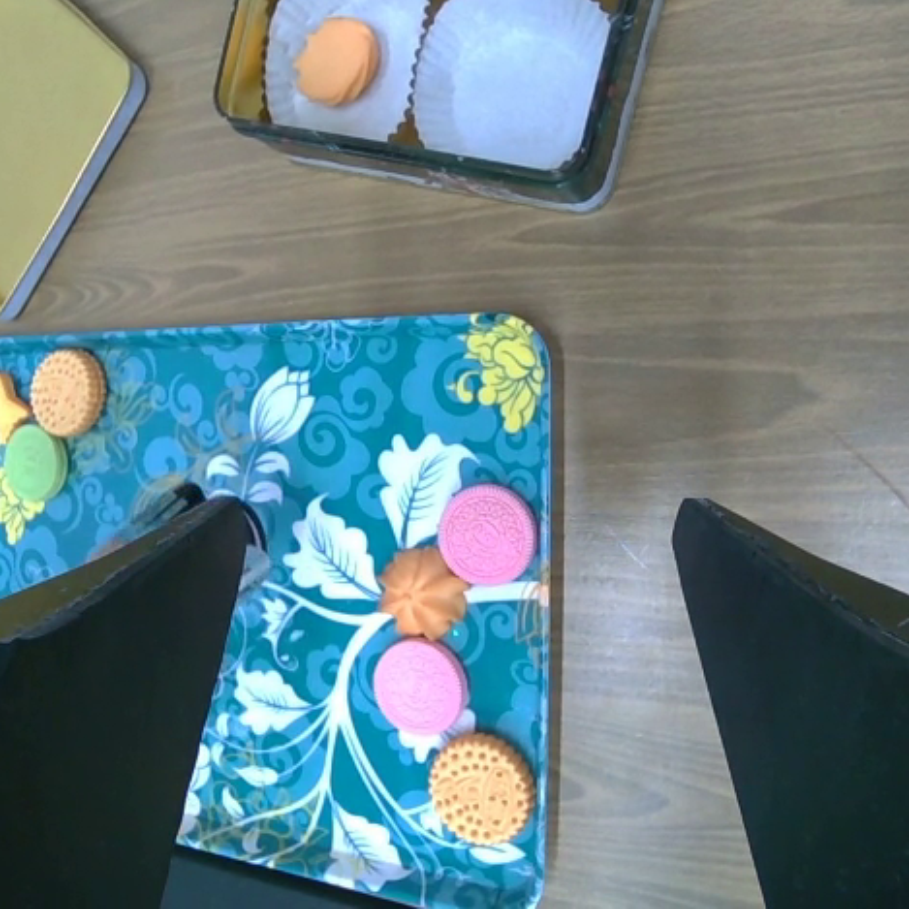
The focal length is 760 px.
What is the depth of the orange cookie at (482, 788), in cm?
33.5
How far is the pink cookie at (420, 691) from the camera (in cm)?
35.1
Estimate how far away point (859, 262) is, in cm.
28.7
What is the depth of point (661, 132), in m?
0.312
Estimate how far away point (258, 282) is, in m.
0.385
